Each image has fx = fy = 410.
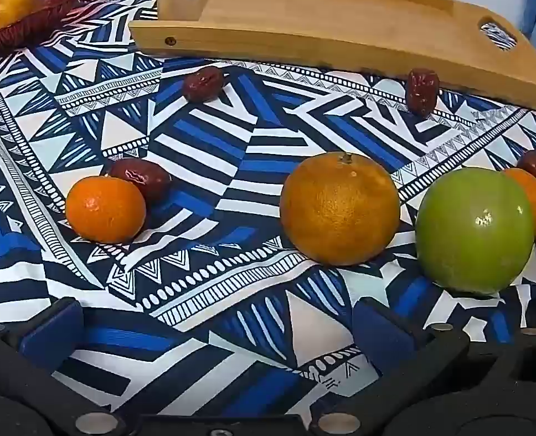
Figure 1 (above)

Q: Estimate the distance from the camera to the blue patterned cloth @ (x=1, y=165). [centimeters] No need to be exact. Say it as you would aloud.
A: nineteen centimetres
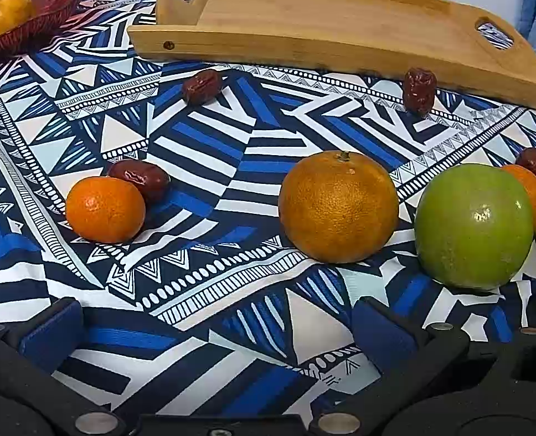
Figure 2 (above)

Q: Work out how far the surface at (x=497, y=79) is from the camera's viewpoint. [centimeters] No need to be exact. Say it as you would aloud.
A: twenty-nine centimetres
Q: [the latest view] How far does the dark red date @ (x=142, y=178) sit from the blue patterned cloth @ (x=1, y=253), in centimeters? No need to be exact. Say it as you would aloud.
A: seven centimetres
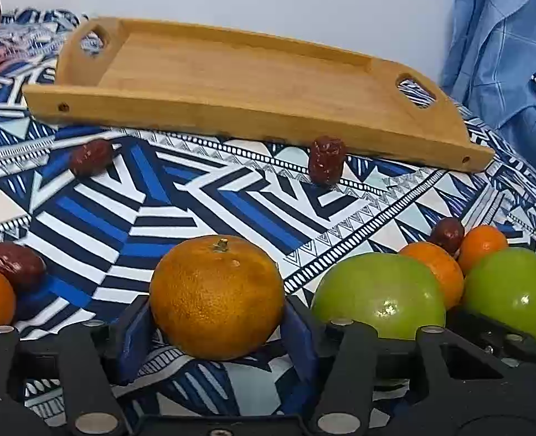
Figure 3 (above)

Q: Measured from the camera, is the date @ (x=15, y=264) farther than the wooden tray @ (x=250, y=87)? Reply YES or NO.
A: NO
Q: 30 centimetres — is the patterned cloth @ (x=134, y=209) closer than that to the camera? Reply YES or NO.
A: YES
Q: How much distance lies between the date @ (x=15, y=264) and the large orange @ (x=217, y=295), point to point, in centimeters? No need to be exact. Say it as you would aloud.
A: nine centimetres
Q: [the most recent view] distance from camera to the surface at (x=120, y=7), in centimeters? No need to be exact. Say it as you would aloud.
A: sixty-one centimetres
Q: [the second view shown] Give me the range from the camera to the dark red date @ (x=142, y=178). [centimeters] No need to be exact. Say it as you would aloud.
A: nineteen centimetres
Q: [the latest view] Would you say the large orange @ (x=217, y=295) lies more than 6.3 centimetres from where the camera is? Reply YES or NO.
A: YES
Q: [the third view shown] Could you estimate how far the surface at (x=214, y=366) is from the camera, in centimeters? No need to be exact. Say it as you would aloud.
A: fifteen centimetres
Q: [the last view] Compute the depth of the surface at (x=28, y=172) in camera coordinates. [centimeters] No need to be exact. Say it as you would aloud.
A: twenty-two centimetres
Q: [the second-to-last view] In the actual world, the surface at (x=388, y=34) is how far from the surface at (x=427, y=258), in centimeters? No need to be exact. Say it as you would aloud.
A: twenty-seven centimetres
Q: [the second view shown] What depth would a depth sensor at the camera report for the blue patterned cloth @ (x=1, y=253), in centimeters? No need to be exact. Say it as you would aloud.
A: fifteen centimetres
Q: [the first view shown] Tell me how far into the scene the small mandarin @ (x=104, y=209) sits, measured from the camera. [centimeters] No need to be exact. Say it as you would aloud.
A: sixteen centimetres
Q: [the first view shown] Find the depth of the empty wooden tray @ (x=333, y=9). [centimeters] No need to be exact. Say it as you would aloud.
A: thirty-eight centimetres
